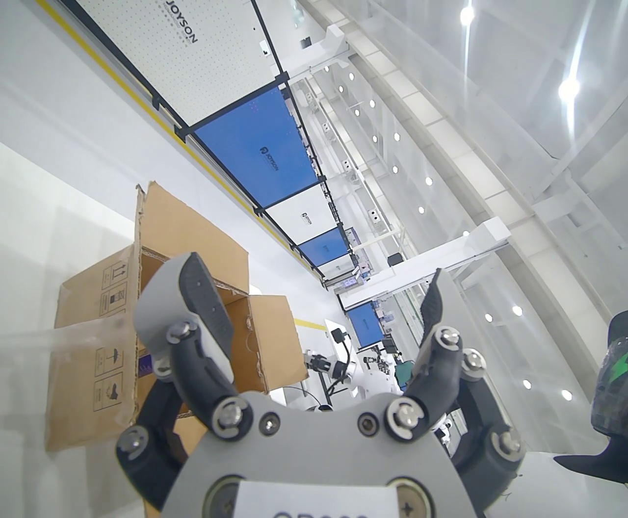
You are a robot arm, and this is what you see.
**Question:** What's the camera's distance to the box located at (98, 314)?
1) 0.2 ft
2) 0.9 ft
3) 0.5 ft
**Answer:** 2

**Question:** What's the depth to point (464, 339)?
1) 0.3 ft
2) 0.2 ft
**Answer:** 1

**Question:** In this picture, how far from the camera is point (499, 365)?
1) 32.1 ft
2) 17.9 ft
3) 57.8 ft
4) 103.9 ft
**Answer:** 2

**Question:** Report the depth value at point (516, 263).
1) 5.1 ft
2) 11.0 ft
3) 7.5 ft
4) 16.2 ft
**Answer:** 4

